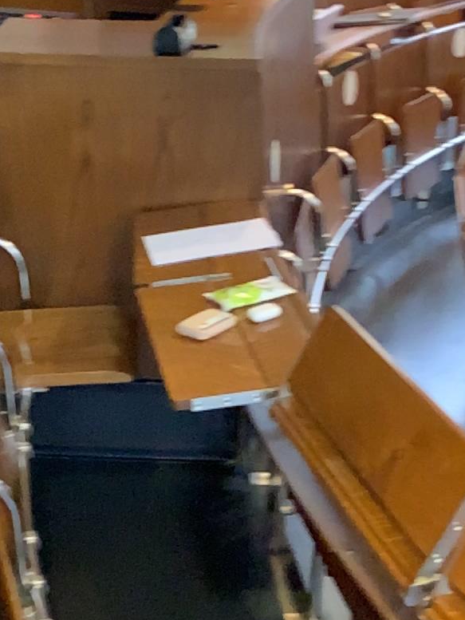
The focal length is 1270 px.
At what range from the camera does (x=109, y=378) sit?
324 centimetres

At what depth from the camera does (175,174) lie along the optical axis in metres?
3.30

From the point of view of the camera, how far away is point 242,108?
323 centimetres

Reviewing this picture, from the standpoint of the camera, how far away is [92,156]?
3.28 m

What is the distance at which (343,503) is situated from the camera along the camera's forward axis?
198 centimetres

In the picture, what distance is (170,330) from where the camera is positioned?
250cm

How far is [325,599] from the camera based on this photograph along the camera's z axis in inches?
115

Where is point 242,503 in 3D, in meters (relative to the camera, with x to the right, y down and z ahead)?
(0.02, 0.51, 3.30)

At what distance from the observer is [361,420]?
1.97 m

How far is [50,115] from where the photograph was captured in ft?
10.6
